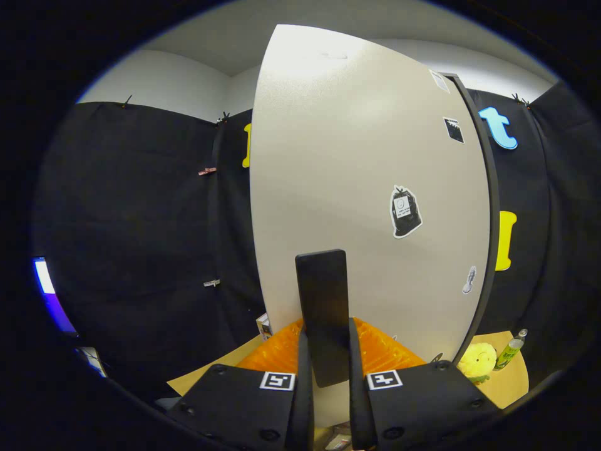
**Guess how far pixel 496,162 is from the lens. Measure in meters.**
Estimated at 0.507 meters.

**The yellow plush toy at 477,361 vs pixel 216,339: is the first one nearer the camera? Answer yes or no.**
yes

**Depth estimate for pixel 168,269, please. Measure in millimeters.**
The camera is 816 millimeters from pixel 168,269.

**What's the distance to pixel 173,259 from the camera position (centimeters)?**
Pixel 173,259 sits about 84.8 centimeters away.

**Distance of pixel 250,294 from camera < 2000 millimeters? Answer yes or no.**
yes

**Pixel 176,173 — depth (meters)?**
0.874 meters or so.

